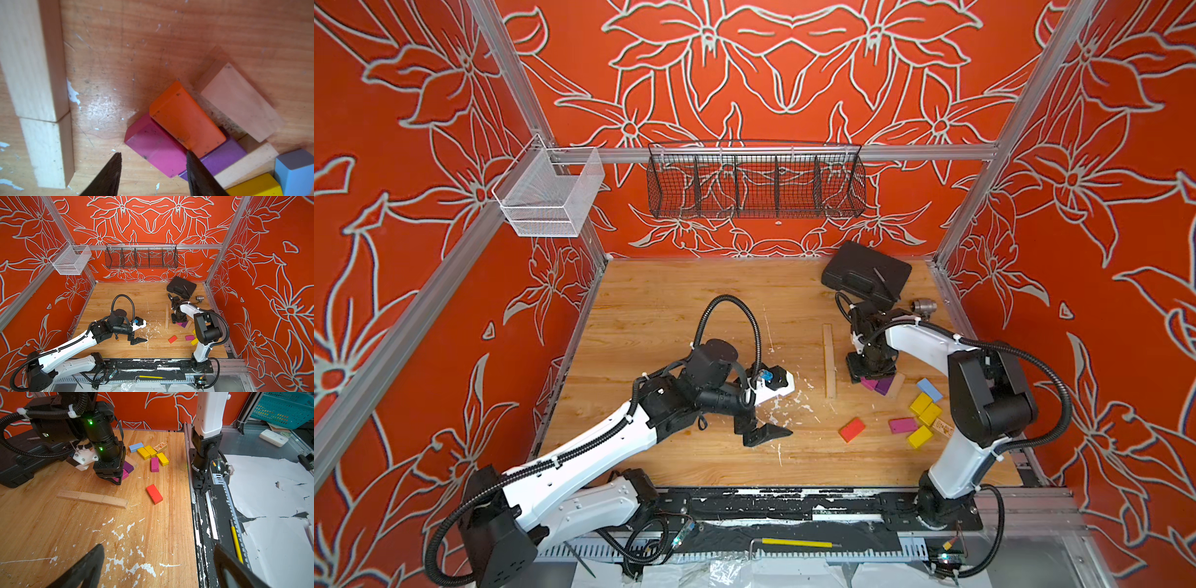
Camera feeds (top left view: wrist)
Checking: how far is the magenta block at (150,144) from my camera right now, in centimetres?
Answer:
8.8
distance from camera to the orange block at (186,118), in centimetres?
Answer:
8.0
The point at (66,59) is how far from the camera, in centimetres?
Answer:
7.3
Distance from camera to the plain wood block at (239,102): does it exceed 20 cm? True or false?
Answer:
false
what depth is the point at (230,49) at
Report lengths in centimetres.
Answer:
7.7
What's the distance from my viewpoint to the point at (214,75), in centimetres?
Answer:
7.2
